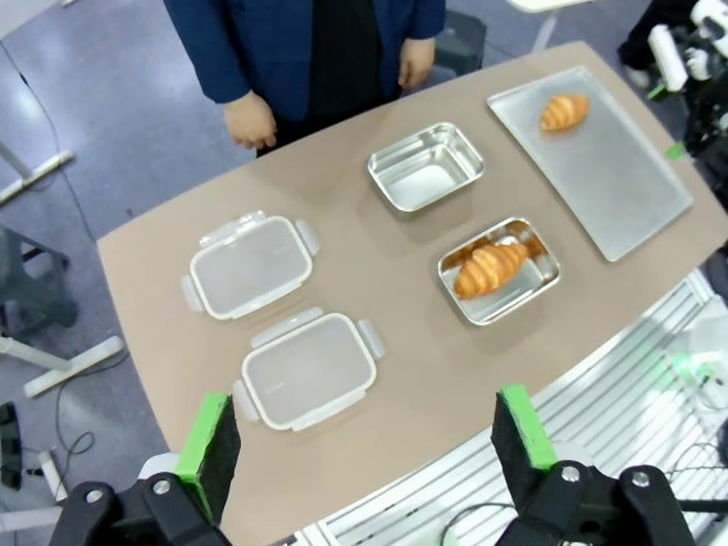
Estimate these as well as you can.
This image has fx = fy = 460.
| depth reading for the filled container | 748 mm |
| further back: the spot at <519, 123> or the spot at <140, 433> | the spot at <140, 433> |
